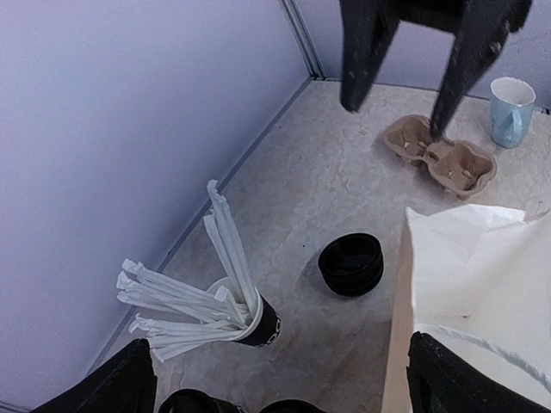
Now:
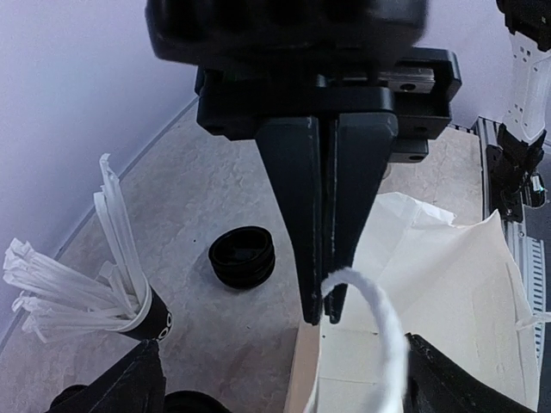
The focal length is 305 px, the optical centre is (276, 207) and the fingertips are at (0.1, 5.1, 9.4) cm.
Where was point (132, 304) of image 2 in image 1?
[242, 313]
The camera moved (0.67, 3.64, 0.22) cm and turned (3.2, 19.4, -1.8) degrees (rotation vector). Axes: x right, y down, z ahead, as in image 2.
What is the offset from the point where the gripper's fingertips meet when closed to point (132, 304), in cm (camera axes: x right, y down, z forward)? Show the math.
Match in image 1: (242, 313)
Lens distortion: too large to triangulate
Depth ≈ 29.9 cm
Right of the camera ≈ -15.9 cm
Down from the camera ≈ 10.7 cm
Offset = (right, down, depth) − fingertips = (-15.9, 10.7, 29.9) − (0.1, 5.1, 9.4) = (-16.0, 5.6, 20.5) cm
If I closed now, would that point be between the fingertips? no
